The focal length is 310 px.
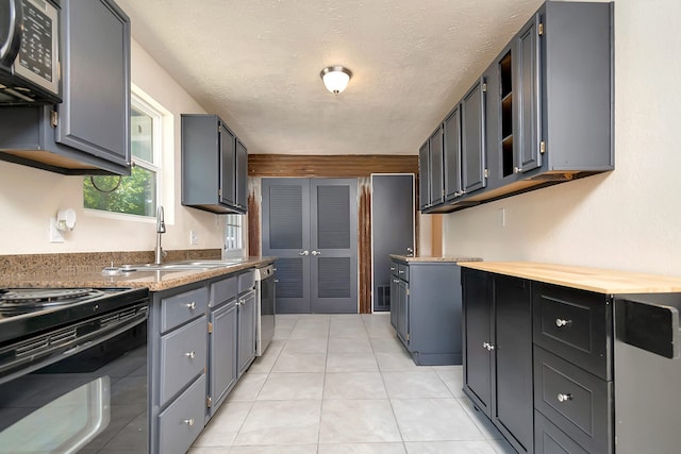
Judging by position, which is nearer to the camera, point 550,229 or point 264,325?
point 550,229

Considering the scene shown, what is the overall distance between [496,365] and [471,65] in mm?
2078

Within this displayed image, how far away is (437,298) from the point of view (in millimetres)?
2748

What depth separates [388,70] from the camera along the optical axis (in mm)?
2414

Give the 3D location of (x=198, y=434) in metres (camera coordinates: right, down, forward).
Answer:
(-0.73, 1.06, 1.60)

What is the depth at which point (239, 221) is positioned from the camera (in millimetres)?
4668

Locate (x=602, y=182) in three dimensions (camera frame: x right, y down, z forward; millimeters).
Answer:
(1299, -221, 1548)

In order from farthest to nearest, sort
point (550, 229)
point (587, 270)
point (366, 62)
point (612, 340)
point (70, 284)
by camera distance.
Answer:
point (366, 62) → point (550, 229) → point (587, 270) → point (70, 284) → point (612, 340)

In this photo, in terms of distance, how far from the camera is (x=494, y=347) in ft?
5.46

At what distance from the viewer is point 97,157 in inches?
53.9

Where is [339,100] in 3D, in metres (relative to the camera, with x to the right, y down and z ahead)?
(-0.01, -1.20, 2.96)

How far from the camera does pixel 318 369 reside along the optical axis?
263cm

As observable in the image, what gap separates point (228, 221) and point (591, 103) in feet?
12.8

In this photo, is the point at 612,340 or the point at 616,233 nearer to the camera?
the point at 612,340

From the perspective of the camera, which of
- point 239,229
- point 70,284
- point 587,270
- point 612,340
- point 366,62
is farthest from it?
point 239,229

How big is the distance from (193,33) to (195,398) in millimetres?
2111

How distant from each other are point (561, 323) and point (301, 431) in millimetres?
1452

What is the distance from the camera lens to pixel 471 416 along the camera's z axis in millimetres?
1920

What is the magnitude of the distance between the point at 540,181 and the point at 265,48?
1.93 metres

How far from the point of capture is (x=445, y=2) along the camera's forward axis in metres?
1.71

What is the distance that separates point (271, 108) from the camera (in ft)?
10.2

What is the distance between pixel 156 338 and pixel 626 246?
81.8 inches

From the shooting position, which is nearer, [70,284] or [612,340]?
[612,340]
